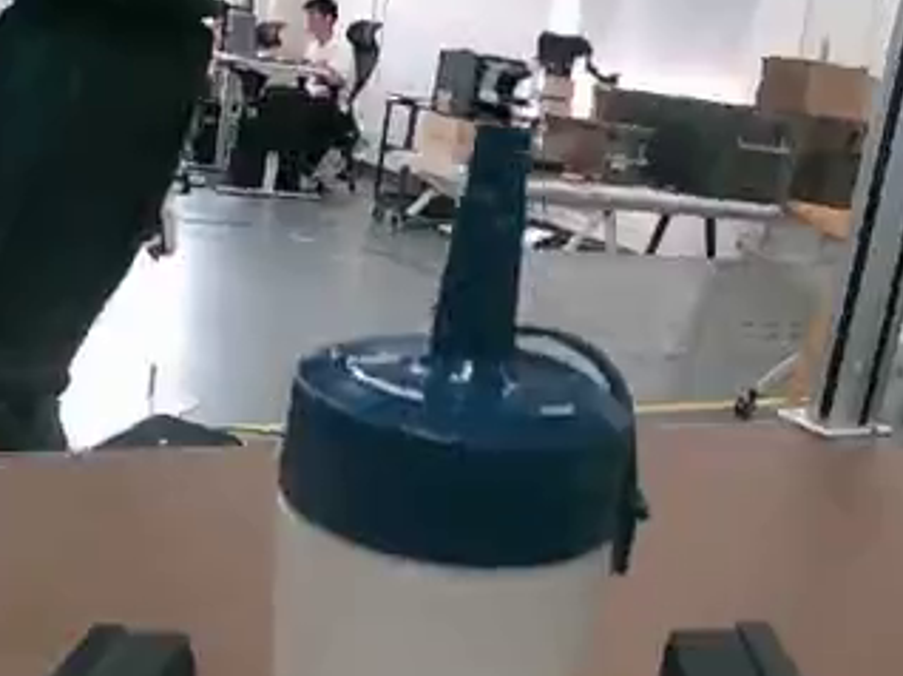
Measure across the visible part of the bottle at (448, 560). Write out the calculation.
Actual span ≈ 4.9 cm
Opposite edges: (280, 537), (603, 583)
Span in the image = √((603 − 280)² + (583 − 537)²) = 326 px
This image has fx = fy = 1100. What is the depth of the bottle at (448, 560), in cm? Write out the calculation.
Depth = focal length × actual span / span in the image = 1100 × 4.9 / 326 = 16.5 cm
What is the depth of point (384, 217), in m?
5.83
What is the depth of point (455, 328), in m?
0.17
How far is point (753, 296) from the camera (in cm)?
299.2
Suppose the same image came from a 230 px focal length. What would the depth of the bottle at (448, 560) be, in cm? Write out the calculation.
Depth = focal length × actual span / span in the image = 230 × 4.9 / 326 = 3.5 cm
